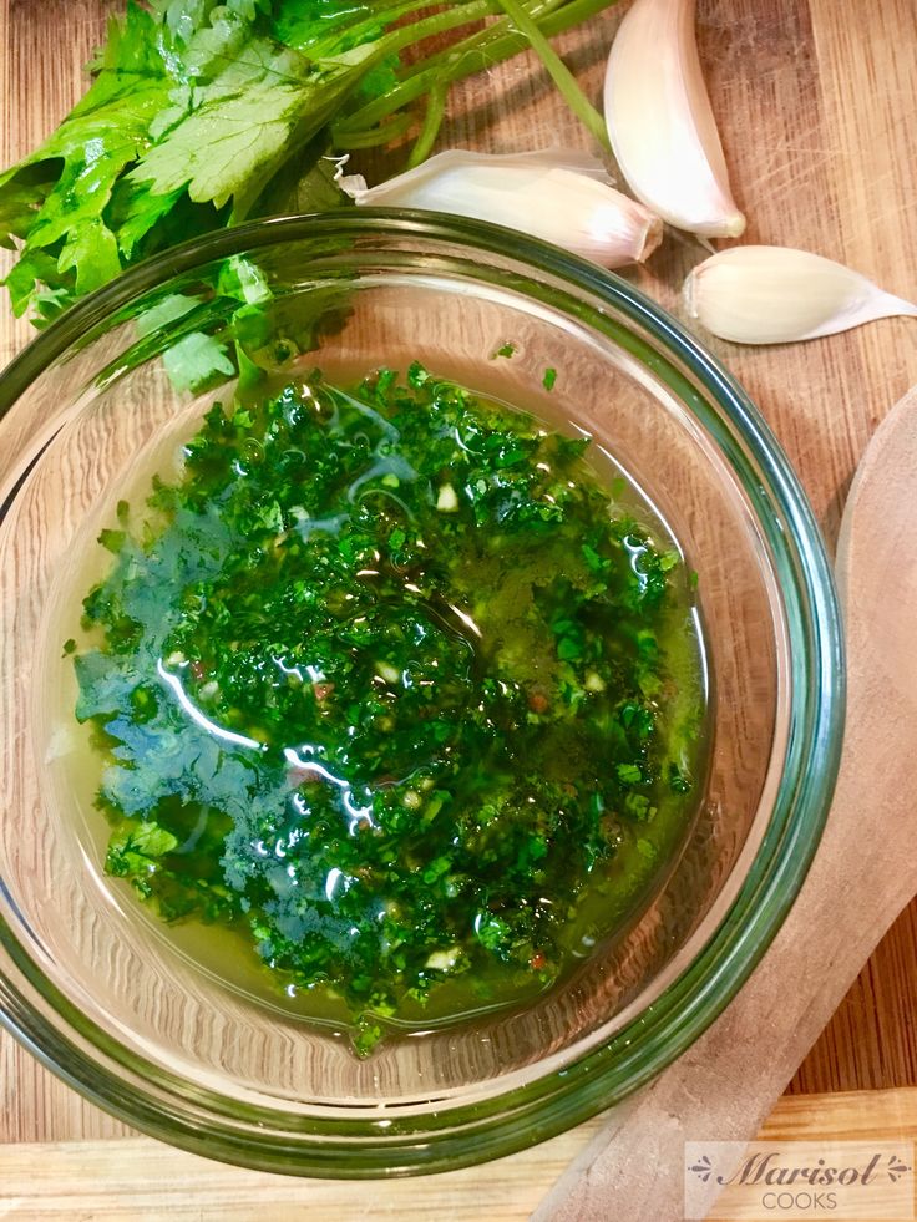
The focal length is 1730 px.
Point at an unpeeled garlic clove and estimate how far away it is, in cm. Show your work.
Pixel: (526, 201)
Edge pixels: (342, 178), (660, 226)
Apparent size = √((660 - 342)² + (226 - 178)²) = 322 px
True size ≈ 3.5 cm
Distance = focal length · true size / apparent size = 1730 · 3.5 / 322 = 18.8 cm
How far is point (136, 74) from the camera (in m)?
0.177
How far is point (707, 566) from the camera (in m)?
0.183
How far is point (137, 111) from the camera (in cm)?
17.5
